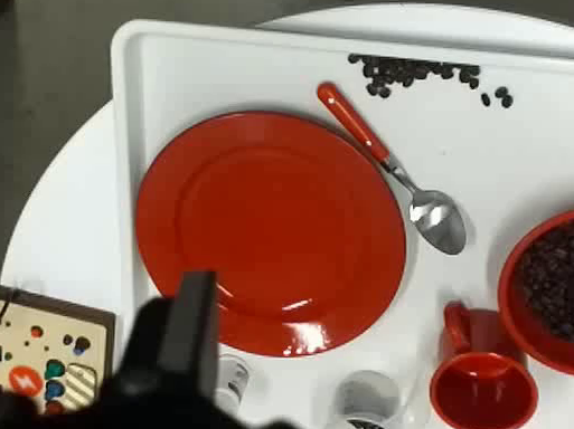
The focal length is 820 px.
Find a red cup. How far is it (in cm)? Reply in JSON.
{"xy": [483, 385], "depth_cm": 75.0}
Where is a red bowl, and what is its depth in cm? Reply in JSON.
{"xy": [553, 350], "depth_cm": 72.1}
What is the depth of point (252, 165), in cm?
74.1
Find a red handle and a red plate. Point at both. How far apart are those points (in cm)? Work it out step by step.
Red handle: pixel (329, 95), depth ~ 70.3 cm
Red plate: pixel (269, 210), depth ~ 76.0 cm
Difference in the image plane ~ 11.2 cm
Depth difference = 76.0 - 70.3 = 5.7 cm
Distance = sqrt(difference in the image plane**2 + depth difference**2) = sqrt(11.2**2 + 5.7**2) = 12.6 cm
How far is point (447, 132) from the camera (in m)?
0.705
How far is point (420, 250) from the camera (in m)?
0.757
